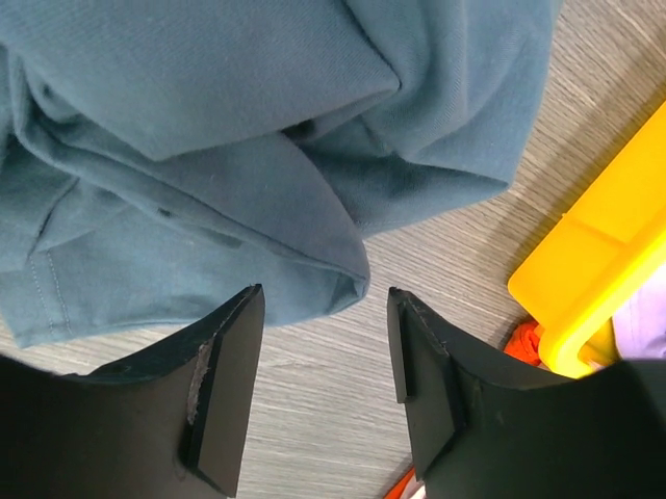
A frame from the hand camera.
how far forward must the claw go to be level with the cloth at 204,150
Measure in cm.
Roughly 0.6 cm ahead of the tips.
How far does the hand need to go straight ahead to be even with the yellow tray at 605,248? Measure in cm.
That'd be 3.7 cm.
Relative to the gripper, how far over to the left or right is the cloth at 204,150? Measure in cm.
Just about 3.1 cm to the left.
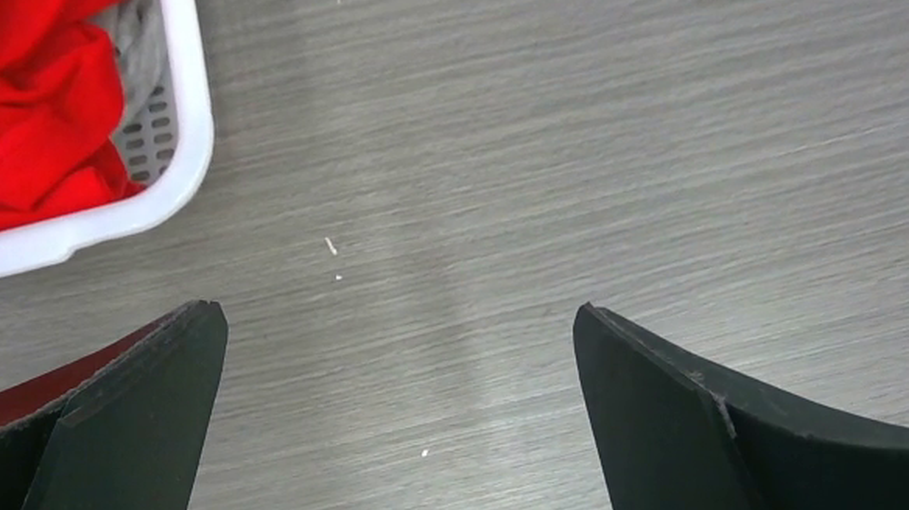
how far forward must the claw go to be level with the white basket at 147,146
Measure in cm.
Roughly 17.4 cm ahead of the tips.
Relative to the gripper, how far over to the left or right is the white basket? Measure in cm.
Just about 14.1 cm to the left.
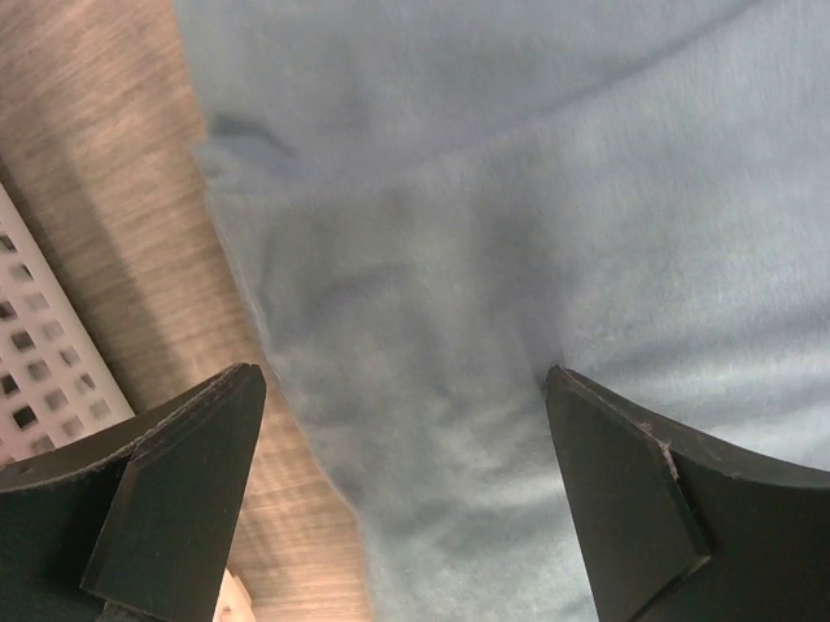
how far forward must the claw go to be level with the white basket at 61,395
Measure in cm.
Roughly 0.7 cm ahead of the tips.
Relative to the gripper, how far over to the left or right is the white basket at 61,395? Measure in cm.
Just about 11.6 cm to the left.
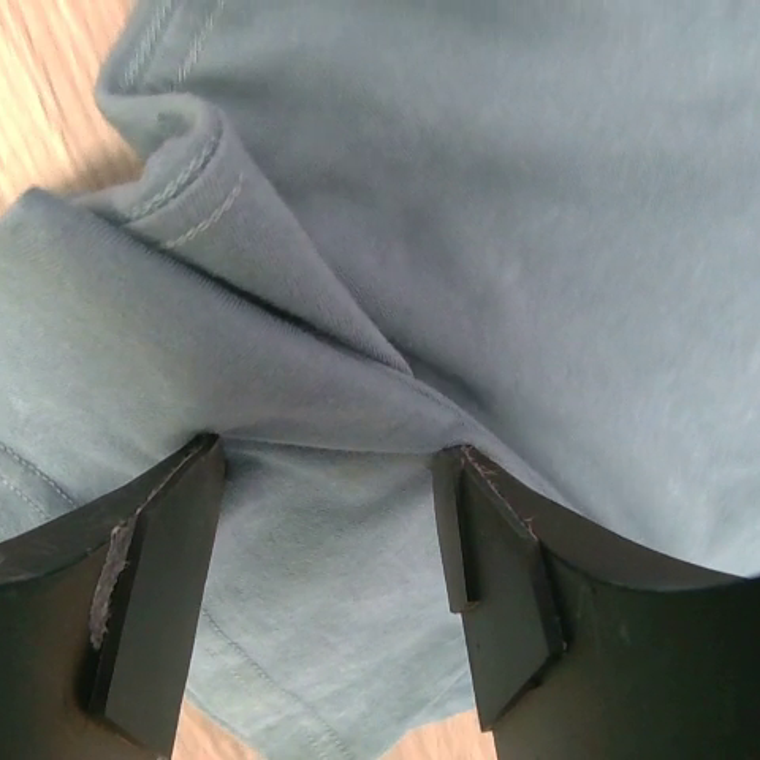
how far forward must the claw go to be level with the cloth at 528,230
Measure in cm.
Roughly 3.5 cm ahead of the tips.
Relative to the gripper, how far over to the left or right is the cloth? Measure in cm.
Just about 4.6 cm to the right.
